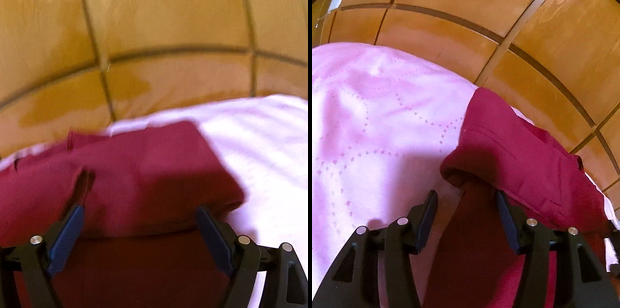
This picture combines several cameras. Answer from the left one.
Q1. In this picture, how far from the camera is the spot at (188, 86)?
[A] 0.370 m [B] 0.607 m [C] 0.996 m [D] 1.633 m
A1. A

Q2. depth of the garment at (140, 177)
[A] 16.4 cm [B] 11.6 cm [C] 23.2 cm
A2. A

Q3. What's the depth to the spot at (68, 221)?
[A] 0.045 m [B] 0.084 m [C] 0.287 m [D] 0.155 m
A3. B

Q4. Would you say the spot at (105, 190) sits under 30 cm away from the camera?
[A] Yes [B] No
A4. A

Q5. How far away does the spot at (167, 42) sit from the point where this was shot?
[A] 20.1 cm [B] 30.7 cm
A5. B

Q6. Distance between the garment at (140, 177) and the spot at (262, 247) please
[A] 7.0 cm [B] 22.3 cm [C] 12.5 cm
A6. C

